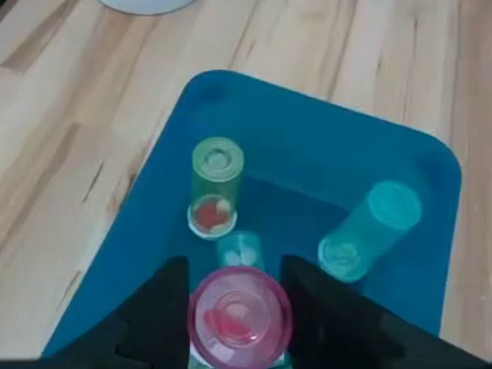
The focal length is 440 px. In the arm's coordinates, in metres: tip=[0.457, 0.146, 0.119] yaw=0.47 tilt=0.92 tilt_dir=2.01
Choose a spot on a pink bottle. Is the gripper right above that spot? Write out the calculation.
Pink bottle: at (241, 306)
Spot straight below the gripper: (241, 277)
Gap right in the picture ≈ -0.001 m
Gap up in the picture ≈ -0.012 m
Picture right, in the arm's axes = (cos(yaw), sin(yaw)) = (cos(0.47), sin(0.47)) = (0.892, 0.453)
Picture up, in the arm's axes = (-sin(yaw), cos(yaw)) = (-0.453, 0.892)
Move = gap right × picture right + gap up × picture up = -0.001 × (0.892, 0.453) + (-0.012) × (-0.453, 0.892) = (0.005, -0.011) m
Target = tip + move = (0.457, 0.146) + (0.005, -0.011) = (0.462, 0.135) m
Distance to move = √(0.005² + (-0.011)²) = 0.012 m
Lined up (within 0.02 m)? 0.012 < 0.02, so yes
